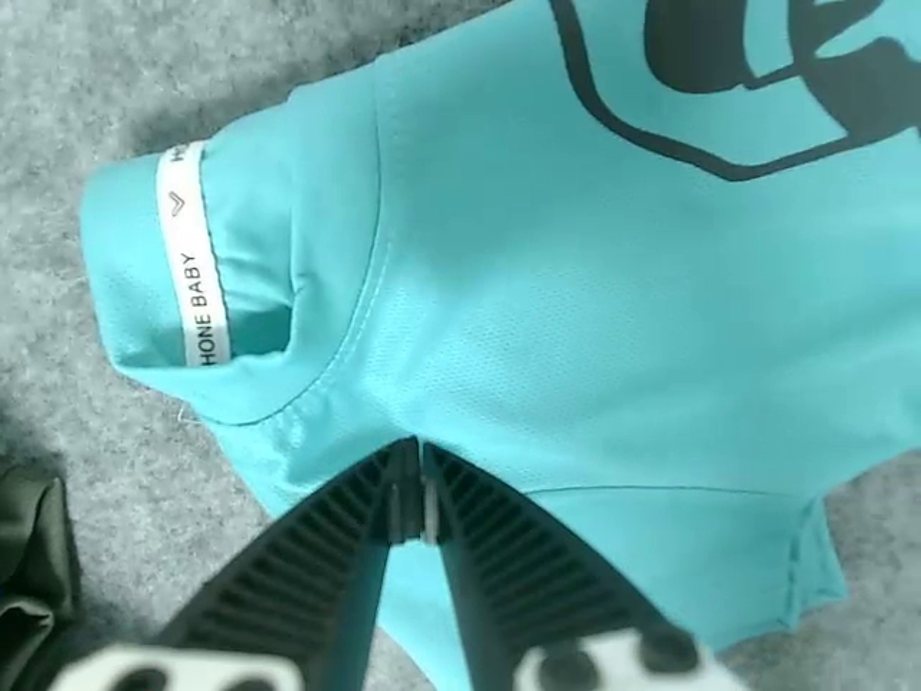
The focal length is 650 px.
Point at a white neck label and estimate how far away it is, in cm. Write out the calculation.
Position in the image: (194, 259)
Endpoints: (178, 148), (204, 365)
Apparent size = √((204 − 178)² + (365 − 148)²) = 219 px
Physical size ≈ 4.9 cm
Depth = focal length × physical size ÷ apparent size = 650 × 4.9 ÷ 219 = 14.5 cm
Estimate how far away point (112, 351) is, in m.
0.15
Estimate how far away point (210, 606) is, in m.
0.09
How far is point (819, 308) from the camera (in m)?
0.17
